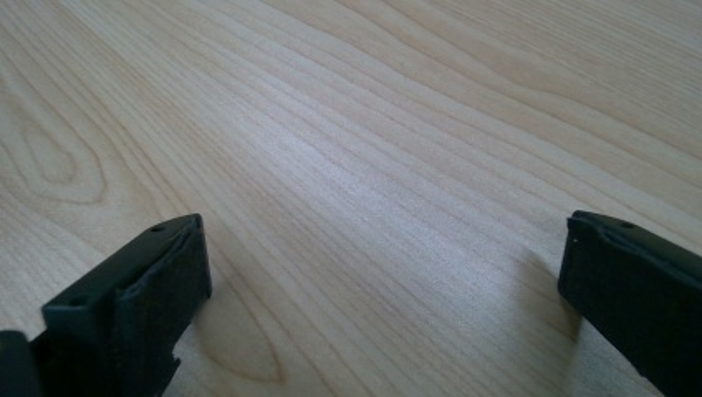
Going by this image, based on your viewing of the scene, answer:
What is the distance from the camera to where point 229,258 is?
9.8 centimetres

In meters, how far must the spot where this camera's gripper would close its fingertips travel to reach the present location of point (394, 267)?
0.018

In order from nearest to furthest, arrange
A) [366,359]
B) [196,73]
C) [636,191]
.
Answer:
1. [366,359]
2. [636,191]
3. [196,73]

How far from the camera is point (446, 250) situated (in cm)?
10.0

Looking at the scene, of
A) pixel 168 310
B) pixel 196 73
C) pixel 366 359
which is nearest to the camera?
pixel 168 310

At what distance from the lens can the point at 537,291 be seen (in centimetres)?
9.5

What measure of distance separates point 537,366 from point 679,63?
0.128 meters

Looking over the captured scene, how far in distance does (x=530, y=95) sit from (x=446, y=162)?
44 mm

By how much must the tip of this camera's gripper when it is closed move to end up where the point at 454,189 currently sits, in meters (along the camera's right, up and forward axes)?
(0.023, 0.011, -0.004)

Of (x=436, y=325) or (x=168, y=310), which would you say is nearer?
(x=168, y=310)

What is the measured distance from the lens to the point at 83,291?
54mm

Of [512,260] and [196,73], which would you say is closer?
[512,260]

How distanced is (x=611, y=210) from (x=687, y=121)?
0.050m

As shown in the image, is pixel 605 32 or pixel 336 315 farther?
pixel 605 32

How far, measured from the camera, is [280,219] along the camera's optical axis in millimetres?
104

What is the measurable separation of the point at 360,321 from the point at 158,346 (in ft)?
0.152

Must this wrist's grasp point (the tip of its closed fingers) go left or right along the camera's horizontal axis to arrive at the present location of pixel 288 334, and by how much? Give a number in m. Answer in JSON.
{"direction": "left", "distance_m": 0.024}

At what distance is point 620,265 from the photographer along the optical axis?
69 millimetres

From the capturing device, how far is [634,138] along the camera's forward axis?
0.118m

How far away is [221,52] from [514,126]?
10.9cm

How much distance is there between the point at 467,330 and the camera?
0.090m

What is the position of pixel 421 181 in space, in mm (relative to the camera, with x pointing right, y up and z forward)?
(22, 6, 109)

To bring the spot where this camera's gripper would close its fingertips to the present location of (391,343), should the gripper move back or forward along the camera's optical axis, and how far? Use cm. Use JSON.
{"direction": "back", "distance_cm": 2.4}

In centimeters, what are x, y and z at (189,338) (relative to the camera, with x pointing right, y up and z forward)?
(-4.0, -3.5, 8.9)

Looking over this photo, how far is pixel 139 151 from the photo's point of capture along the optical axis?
0.374 feet

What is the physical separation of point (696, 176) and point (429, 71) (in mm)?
90

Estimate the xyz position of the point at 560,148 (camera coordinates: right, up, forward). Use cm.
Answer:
(6.8, 1.7, 11.6)
